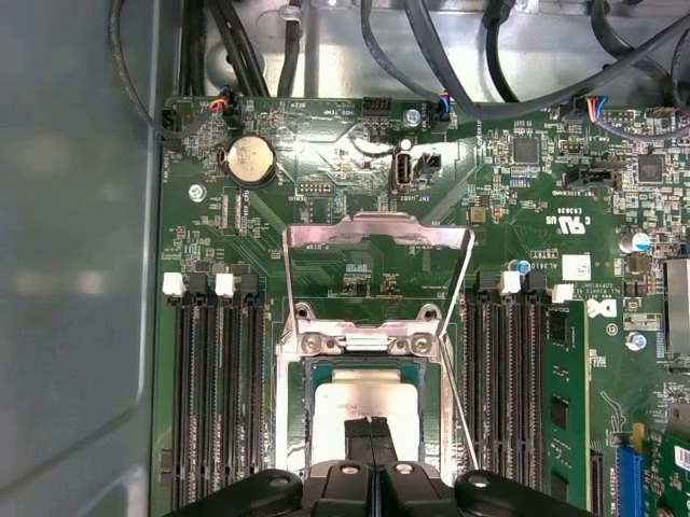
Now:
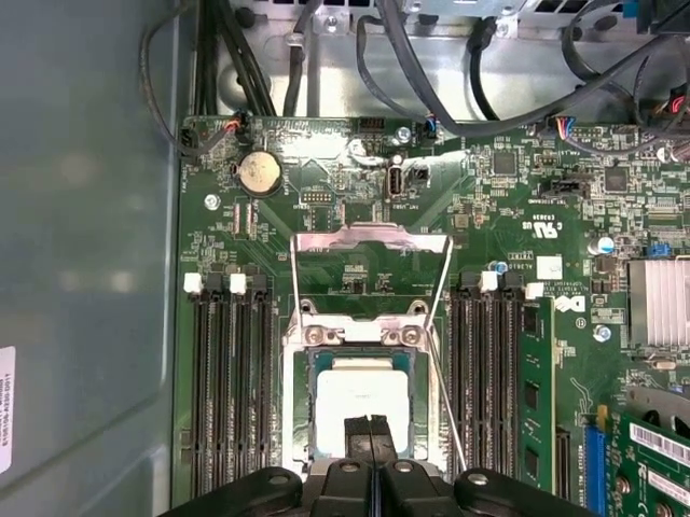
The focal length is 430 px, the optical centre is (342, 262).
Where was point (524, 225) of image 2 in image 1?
[548, 220]
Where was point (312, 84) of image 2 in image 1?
[310, 63]
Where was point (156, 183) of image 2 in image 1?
[132, 170]
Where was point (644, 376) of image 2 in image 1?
[683, 390]
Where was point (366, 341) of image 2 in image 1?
[370, 351]
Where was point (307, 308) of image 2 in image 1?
[304, 313]
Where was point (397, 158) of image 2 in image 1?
[405, 144]
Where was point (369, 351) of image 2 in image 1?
[373, 362]
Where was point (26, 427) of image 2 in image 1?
out of view
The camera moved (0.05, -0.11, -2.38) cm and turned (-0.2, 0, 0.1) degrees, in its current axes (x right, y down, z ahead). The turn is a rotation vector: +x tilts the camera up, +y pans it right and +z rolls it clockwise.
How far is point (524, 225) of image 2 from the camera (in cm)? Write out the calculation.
Same point in image 1: (548, 220)
Lens distortion: small
Without the rotation = (548, 220) rotated by (0.2, 0, -0.1) degrees = (548, 218)
Shift in x = 548 − 524 = 24 px
Pixels from centre = 548 − 342 = 206 px
Depth = (focal length × move right − pixels from centre × move ahead) ÷ shift = (430 × 0.05 − 206 × (-2.38)) ÷ 24 = (21.5 − (-490.28)) ÷ 24 = 511.78 ÷ 24 = 21.3 cm
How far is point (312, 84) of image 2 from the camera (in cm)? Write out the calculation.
Same point in image 1: (310, 63)
Lens distortion: small
Without the rotation = (310, 63) rotated by (0.2, 0, -0.1) degrees = (310, 61)
Shift in y = 61 − 84 = -23 px
Pixels from centre = 61 − 262 = -201 px
Depth = (focal length × move down − pixels from centre × move ahead) ÷ shift = (430 × (-0.11) − (-201) × (-2.38)) ÷ (-23) = (-47.3 − 478.38) ÷ (-23) = -525.68 ÷ (-23) = 22.9 cm
